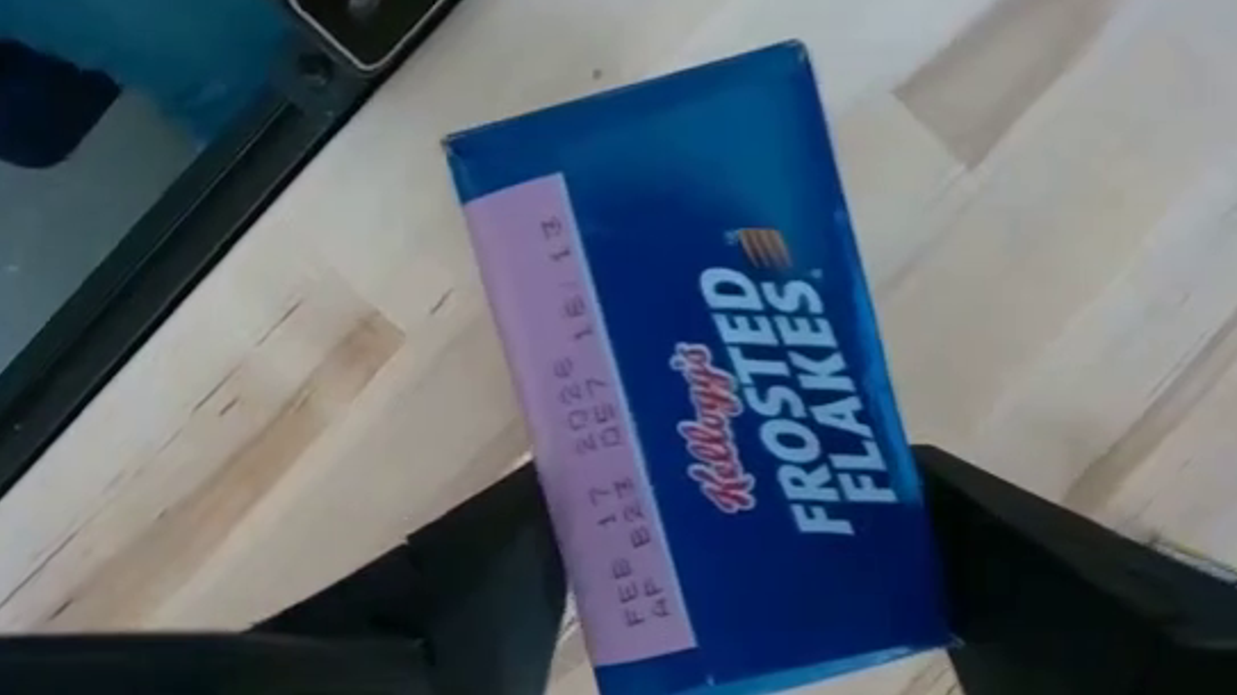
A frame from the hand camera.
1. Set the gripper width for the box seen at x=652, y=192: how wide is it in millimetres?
The box seen at x=652, y=192: about 40 mm.
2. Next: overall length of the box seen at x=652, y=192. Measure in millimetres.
close to 69 mm
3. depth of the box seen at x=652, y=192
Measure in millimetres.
Depth: 80 mm.
